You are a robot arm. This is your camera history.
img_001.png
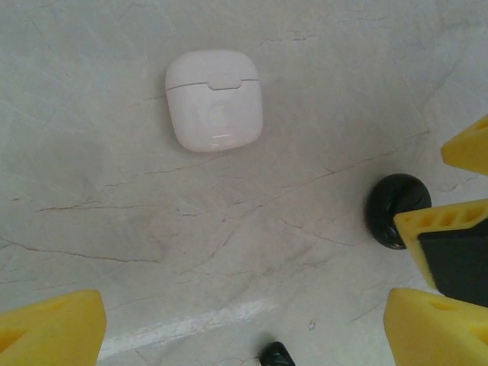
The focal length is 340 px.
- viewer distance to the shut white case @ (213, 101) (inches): 5.7
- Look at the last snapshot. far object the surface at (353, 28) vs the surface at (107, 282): surface at (353, 28)
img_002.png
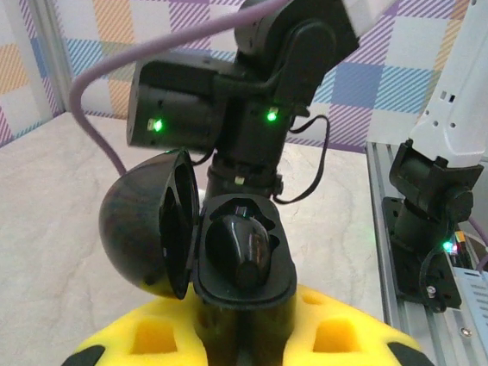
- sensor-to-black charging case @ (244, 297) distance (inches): 2.4
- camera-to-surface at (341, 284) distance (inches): 16.1
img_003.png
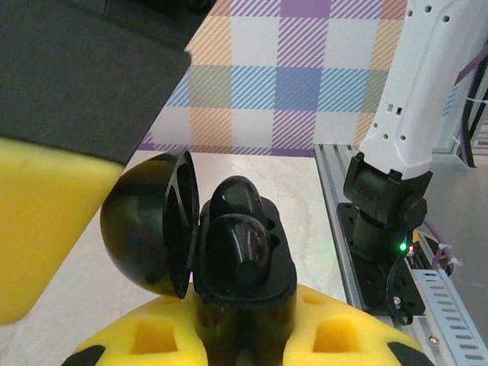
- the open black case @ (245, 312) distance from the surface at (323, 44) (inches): 25.5
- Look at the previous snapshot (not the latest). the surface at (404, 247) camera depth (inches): 17.5
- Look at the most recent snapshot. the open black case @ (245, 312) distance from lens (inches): 2.1
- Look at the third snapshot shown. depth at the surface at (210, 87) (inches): 26.7
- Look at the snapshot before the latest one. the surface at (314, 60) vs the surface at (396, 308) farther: surface at (396, 308)
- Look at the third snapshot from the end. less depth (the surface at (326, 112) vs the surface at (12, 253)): surface at (12, 253)
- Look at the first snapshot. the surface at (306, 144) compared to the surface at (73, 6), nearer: surface at (73, 6)
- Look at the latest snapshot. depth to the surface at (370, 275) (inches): 16.6
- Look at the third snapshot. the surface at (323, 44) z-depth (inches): 24.5
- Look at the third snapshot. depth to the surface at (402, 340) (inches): 2.3
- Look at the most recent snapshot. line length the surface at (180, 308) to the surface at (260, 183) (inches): 21.3
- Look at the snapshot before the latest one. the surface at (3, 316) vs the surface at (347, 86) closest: surface at (3, 316)
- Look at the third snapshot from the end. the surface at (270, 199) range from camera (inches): 7.4
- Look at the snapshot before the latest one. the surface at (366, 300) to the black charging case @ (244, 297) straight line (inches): 14.9
